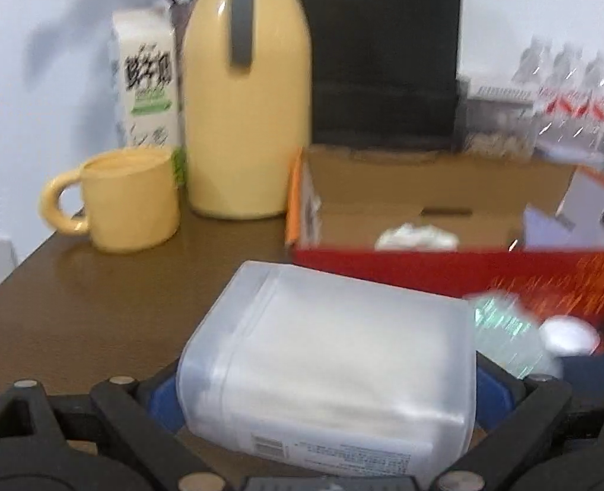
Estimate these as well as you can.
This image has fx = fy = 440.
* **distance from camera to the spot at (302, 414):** 10.2 cm.
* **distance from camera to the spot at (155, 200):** 39.0 cm.
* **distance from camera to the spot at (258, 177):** 43.6 cm.
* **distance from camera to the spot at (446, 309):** 12.7 cm.
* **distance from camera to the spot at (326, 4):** 49.7 cm.
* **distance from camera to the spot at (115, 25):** 45.5 cm.
